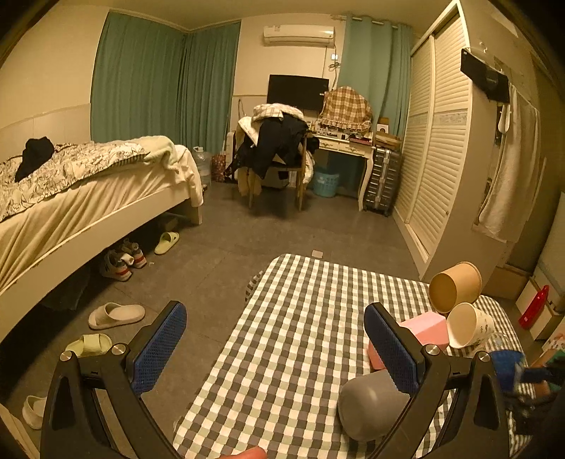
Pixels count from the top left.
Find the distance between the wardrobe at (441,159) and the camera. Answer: About 1.2 meters
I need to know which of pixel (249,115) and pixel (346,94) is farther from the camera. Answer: Pixel (249,115)
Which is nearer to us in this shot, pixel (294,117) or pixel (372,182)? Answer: Pixel (294,117)
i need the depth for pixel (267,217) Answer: About 1.9 meters
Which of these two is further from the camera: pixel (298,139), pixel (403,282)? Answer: Pixel (298,139)
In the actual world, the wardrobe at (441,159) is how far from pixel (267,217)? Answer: About 1.5 meters
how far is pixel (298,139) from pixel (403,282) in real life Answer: About 1.3 meters
